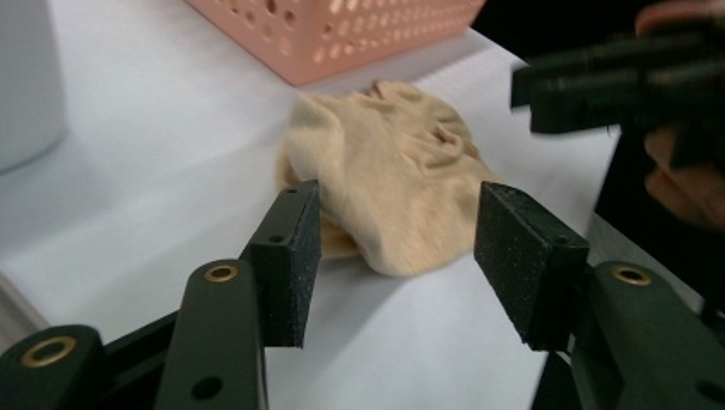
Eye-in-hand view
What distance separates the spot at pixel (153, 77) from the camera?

roughly 193 mm

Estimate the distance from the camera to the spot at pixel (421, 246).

roughly 173 mm

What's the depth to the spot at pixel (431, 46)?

roughly 349 mm

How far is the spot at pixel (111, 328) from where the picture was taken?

roughly 114 mm

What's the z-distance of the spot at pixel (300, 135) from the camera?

roughly 162 mm

